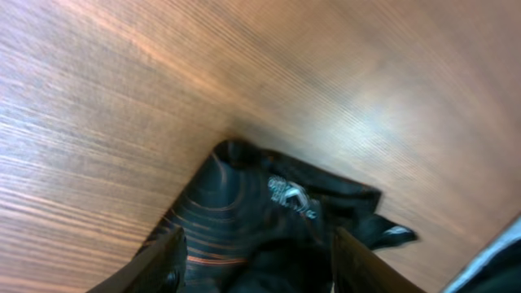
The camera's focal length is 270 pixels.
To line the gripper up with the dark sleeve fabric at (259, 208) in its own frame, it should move 0.1 in left and 3.4 in down.
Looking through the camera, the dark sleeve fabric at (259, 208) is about 9.7 in away.
